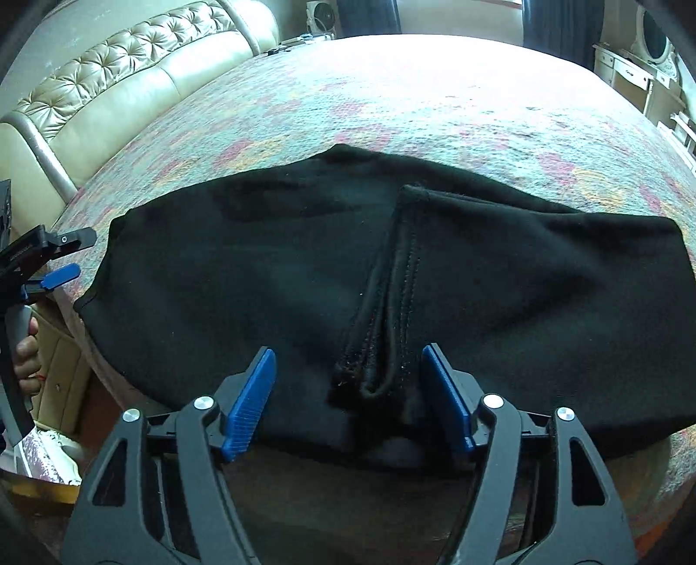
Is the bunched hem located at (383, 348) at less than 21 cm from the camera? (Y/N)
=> Y
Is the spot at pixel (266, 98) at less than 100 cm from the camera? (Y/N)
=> Y
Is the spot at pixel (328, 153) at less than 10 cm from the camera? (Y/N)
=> N
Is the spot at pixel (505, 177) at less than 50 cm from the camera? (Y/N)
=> Y
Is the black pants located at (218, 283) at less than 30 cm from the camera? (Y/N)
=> Y
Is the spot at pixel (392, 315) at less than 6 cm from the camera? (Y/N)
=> N
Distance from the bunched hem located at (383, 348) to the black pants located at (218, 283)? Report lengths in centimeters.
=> 12.5 cm
